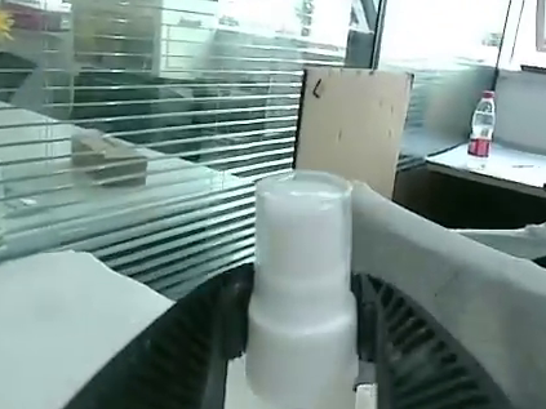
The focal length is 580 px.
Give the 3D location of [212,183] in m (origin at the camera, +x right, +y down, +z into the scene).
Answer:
(-0.115, -0.040, 1.120)

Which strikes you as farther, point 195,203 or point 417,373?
point 195,203

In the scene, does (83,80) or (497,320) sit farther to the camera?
(83,80)

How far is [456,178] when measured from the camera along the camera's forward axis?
6.053ft

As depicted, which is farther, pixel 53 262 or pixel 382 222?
pixel 53 262

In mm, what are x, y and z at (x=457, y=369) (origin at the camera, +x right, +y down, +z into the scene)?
(30, 27, 93)

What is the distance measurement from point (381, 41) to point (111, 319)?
1064 millimetres

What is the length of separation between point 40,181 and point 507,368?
677 millimetres

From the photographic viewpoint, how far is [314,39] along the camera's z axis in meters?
1.243

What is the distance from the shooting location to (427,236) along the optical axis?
493 millimetres

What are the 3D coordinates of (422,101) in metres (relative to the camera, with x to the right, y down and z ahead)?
(0.443, -0.306, 1.688)

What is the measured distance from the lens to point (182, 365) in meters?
0.098

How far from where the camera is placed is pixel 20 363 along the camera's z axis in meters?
0.551

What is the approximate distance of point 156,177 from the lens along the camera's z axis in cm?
102.5

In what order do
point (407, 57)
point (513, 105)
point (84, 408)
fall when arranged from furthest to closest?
1. point (513, 105)
2. point (407, 57)
3. point (84, 408)

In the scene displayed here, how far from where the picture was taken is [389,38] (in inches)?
57.64

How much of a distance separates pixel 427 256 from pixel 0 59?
60.6cm

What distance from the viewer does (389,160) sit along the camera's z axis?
134.7 centimetres

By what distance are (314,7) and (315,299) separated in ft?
3.882

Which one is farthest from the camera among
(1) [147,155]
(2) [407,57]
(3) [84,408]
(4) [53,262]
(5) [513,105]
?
(5) [513,105]

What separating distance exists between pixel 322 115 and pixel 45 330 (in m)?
0.657

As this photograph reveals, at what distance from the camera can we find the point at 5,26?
2.527 feet

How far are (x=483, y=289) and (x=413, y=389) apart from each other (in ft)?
1.345
